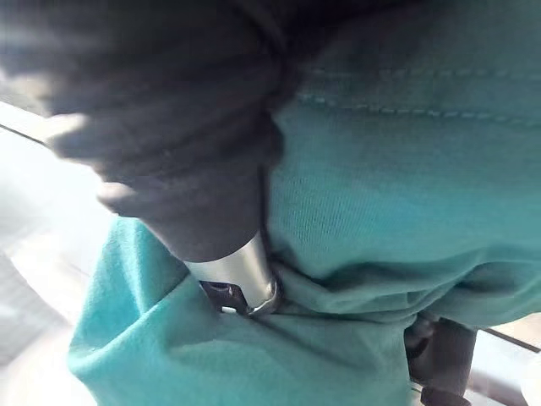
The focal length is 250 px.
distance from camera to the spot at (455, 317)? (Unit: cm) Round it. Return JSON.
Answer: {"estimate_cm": 12}
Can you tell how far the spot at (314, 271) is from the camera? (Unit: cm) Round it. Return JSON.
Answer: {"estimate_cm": 8}
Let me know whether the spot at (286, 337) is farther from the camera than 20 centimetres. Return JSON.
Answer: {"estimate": false}
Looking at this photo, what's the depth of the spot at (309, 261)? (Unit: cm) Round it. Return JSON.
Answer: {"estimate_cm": 8}
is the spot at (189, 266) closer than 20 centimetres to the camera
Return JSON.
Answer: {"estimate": true}
